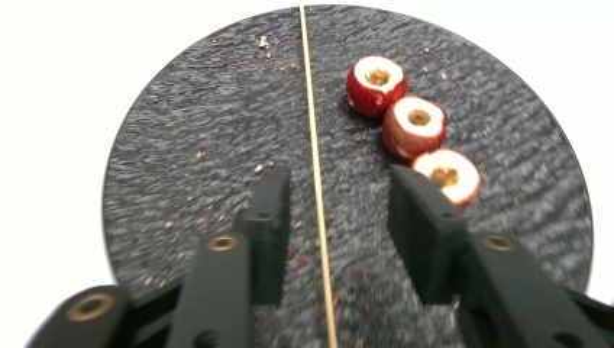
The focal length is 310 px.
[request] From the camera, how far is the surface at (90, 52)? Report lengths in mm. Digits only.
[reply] 200
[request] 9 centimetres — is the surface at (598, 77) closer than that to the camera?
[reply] nope
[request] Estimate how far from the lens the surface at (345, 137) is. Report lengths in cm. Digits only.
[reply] 16.0
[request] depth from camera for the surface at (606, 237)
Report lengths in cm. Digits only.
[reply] 14.7
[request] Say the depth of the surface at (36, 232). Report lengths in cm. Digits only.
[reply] 14.2
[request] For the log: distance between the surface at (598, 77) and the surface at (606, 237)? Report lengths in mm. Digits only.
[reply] 116
